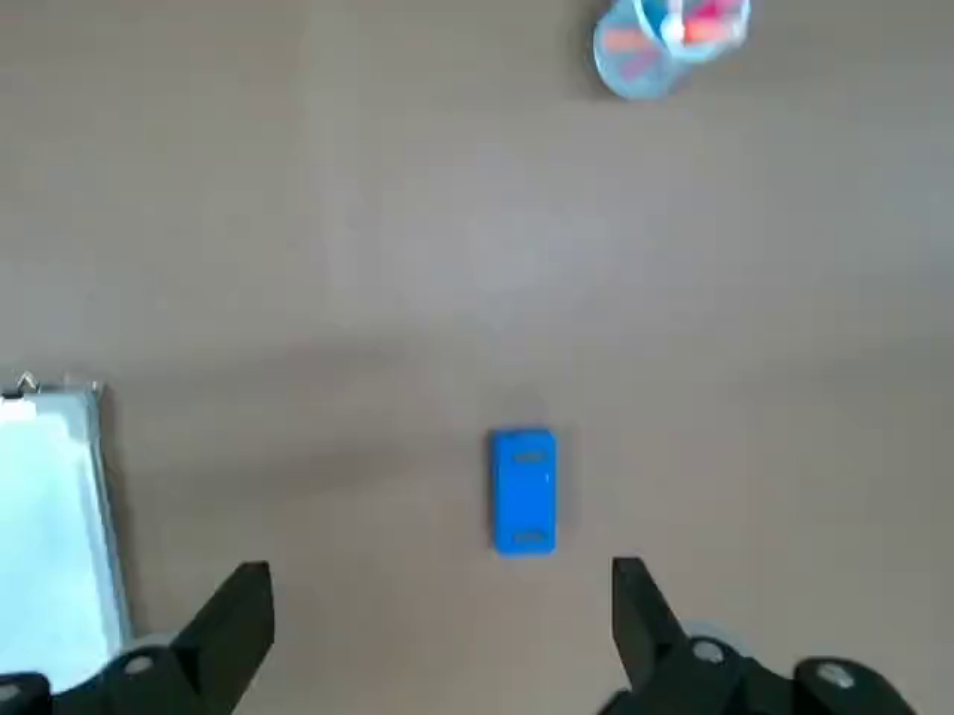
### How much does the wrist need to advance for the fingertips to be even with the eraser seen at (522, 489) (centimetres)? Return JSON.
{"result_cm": 33.2}

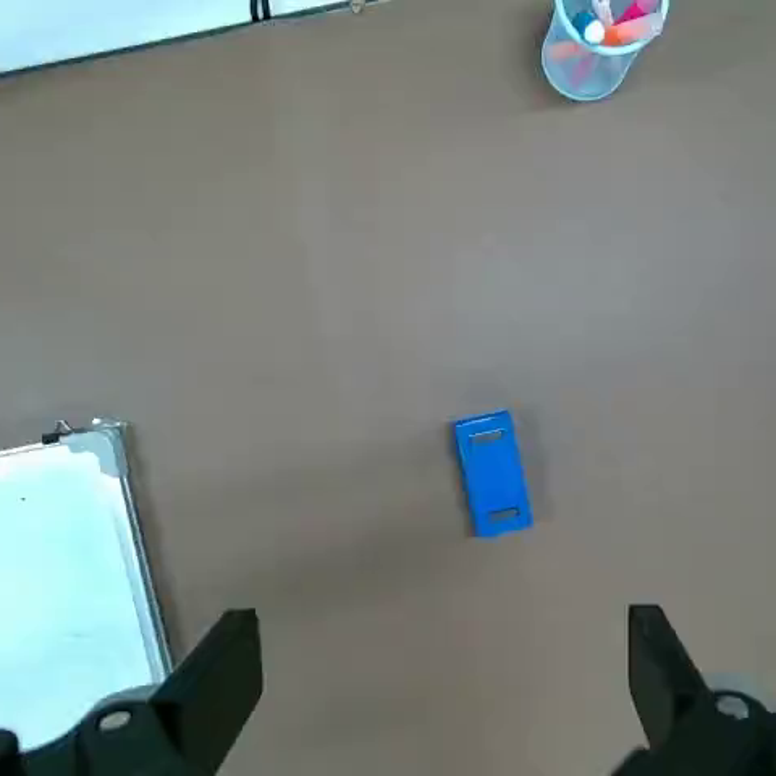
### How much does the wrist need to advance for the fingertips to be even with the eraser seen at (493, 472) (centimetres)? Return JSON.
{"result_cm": 39.9}

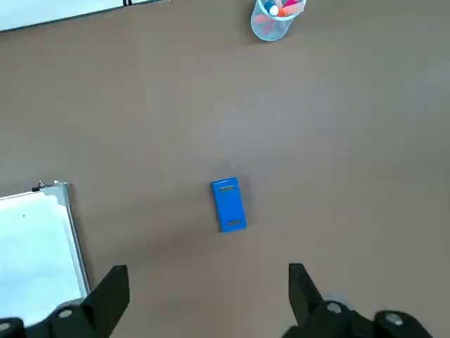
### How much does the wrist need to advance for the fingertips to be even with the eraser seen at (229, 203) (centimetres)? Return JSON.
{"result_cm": 39.6}

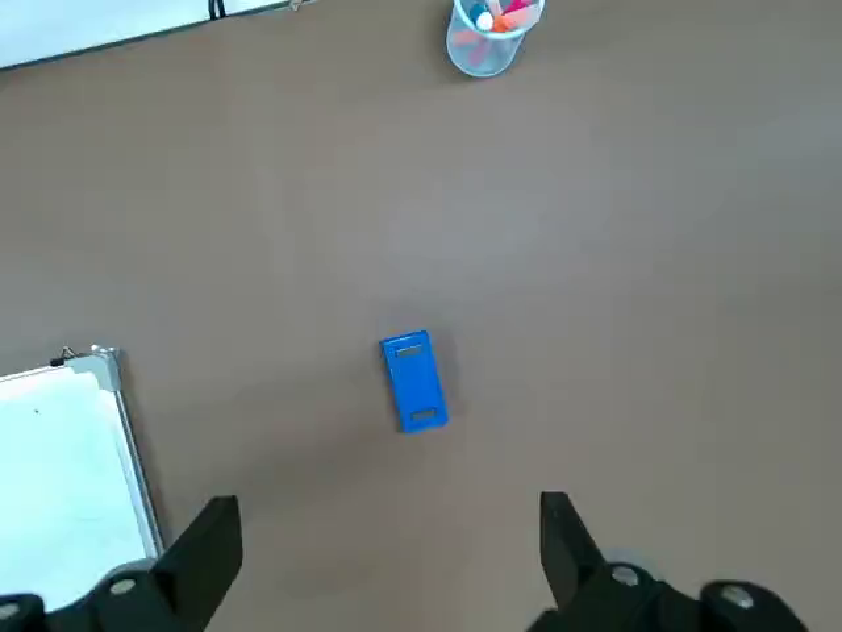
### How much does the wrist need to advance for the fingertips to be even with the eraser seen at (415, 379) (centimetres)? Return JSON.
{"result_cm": 40.4}

